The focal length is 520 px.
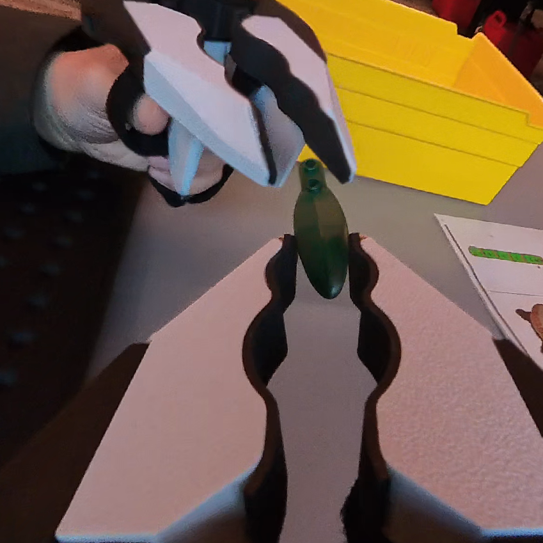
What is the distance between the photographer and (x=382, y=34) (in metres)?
0.562

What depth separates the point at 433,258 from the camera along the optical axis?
40.0 cm

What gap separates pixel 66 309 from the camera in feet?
0.827

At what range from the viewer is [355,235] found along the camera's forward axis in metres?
0.138

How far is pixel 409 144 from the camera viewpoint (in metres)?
0.433

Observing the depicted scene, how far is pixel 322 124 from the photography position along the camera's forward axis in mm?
184

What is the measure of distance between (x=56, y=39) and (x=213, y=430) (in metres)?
0.281

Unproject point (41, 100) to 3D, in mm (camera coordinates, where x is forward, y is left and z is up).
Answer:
(298, 121, 93)

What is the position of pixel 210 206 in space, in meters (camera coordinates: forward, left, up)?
(0.372, 0.040, 0.045)

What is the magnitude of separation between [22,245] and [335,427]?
0.183 metres

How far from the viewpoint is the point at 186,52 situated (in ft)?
0.622

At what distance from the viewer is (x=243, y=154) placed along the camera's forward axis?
0.547 ft

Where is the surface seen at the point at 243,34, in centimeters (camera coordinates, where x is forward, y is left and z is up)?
(21.8, 1.0, 9.8)

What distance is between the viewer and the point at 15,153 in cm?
31.1
